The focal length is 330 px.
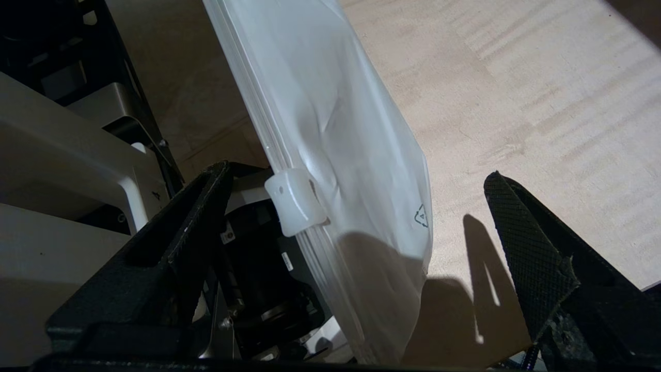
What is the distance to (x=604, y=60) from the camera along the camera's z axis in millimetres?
182

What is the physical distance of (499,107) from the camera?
186 millimetres

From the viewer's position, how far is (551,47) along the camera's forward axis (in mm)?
190

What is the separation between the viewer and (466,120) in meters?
0.187

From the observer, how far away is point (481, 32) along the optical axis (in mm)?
202

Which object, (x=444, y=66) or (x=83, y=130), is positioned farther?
(x=83, y=130)

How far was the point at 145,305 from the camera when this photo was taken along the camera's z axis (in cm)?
6.5

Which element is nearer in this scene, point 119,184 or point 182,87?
point 119,184

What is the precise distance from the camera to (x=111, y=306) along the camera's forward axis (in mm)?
63

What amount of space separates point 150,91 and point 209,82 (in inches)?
9.94

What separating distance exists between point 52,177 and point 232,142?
33.60 inches

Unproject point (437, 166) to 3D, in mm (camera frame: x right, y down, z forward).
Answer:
(58, -9, 183)

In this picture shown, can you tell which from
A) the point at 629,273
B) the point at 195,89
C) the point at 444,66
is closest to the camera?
the point at 629,273

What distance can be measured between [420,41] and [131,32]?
1.551 meters

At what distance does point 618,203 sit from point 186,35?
1439 mm

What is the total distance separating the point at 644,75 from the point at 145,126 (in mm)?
423

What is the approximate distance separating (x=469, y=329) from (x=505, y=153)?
0.092 meters

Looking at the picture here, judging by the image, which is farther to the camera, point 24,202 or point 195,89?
point 195,89

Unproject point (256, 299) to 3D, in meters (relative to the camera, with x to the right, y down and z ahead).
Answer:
(-0.160, 0.252, 0.722)

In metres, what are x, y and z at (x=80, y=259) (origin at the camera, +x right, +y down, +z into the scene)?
(-0.147, 0.045, 0.196)

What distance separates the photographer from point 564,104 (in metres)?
0.179

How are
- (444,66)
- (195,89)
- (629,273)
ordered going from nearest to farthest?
1. (629,273)
2. (444,66)
3. (195,89)

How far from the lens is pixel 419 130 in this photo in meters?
0.191
